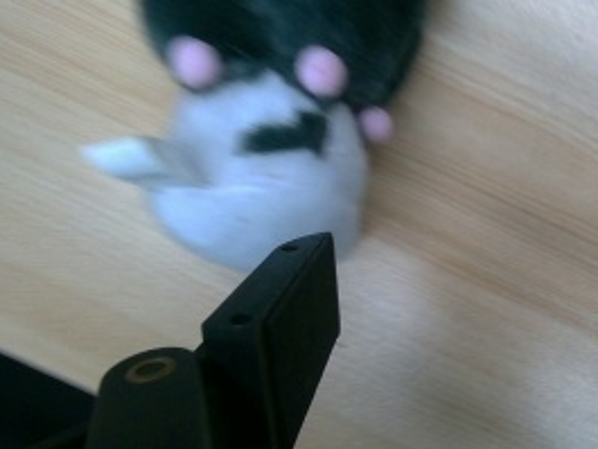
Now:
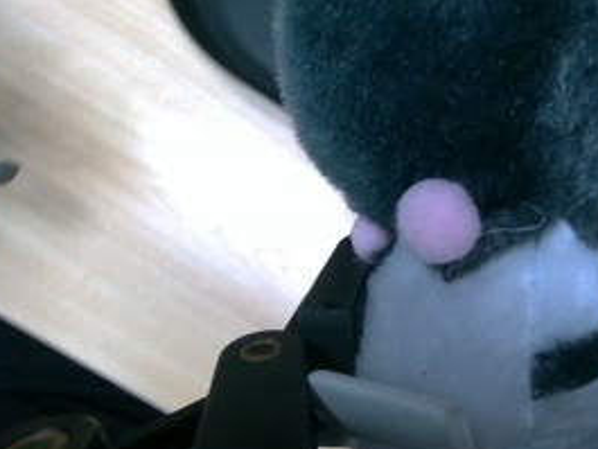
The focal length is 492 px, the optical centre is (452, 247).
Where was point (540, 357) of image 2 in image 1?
moved
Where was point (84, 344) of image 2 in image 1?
out of view
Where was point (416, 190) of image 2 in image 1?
moved
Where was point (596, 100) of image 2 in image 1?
moved
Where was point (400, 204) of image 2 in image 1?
moved
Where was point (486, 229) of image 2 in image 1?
moved
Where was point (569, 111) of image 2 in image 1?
moved
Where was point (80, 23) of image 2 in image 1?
out of view
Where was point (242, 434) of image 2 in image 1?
on the gripper
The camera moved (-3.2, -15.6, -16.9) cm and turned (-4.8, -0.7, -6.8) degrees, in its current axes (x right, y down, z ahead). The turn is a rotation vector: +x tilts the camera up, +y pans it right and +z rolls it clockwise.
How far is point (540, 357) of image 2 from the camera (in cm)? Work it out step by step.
In image 1: it moved, so can't triangulate
Depth by eye: about 6.4 cm
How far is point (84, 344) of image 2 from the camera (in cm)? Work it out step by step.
In image 1: out of view, so can't triangulate
Depth by eye: about 33.8 cm
